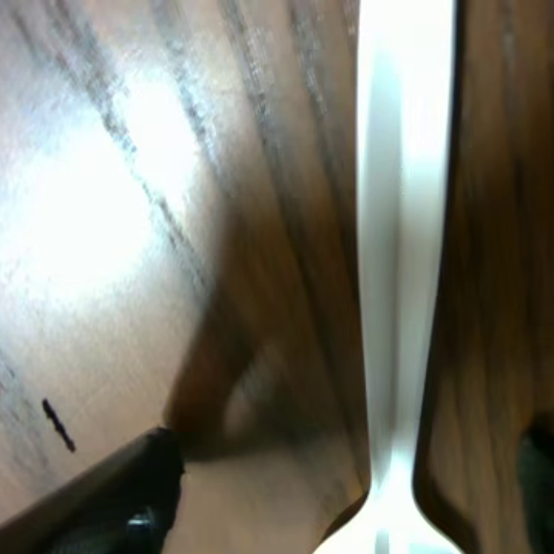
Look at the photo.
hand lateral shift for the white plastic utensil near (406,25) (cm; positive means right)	+0.9
